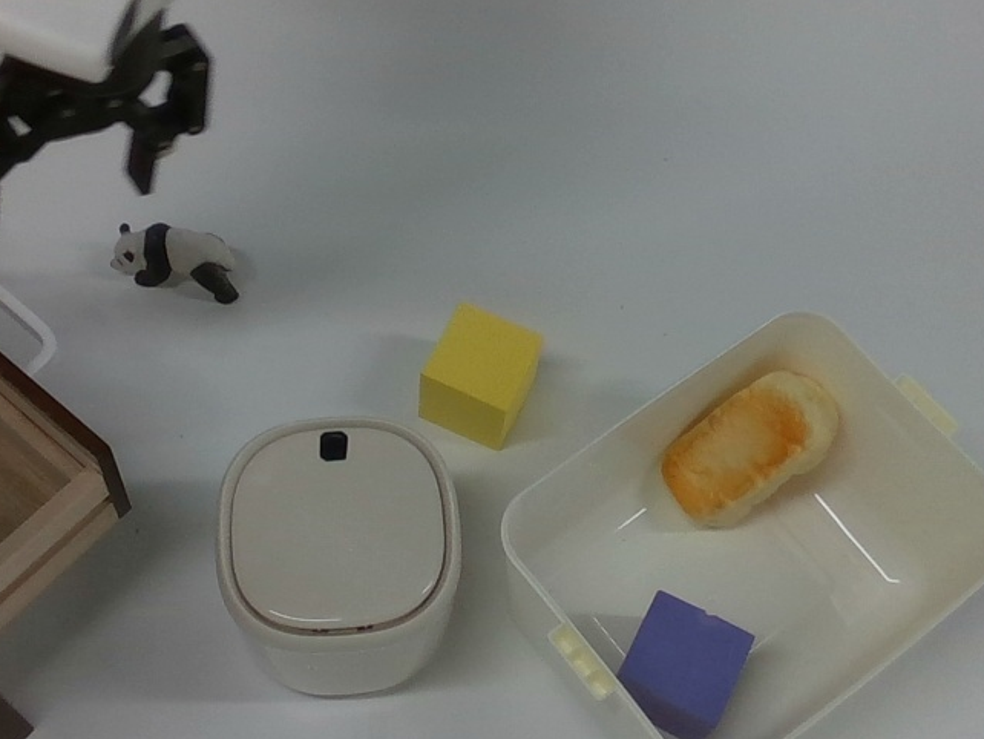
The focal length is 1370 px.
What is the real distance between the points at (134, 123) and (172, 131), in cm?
4.3
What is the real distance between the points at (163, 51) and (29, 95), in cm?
7.7
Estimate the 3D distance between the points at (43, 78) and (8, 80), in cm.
3.0
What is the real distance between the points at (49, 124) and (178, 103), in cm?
9.4
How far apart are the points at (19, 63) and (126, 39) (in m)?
0.056
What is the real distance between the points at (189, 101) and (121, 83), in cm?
8.2
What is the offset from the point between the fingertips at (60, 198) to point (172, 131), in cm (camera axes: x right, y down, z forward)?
6.3, -3.7, -0.5
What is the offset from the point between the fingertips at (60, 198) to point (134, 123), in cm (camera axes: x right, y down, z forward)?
5.1, -3.2, -4.5
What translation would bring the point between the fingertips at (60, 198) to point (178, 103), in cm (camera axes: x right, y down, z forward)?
6.7, -5.1, -0.8
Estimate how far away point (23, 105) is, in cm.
66.7
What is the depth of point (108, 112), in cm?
70.7
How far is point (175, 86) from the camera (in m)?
0.736
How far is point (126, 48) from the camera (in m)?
0.638
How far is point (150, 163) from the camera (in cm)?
76.2
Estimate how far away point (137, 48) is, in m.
0.643
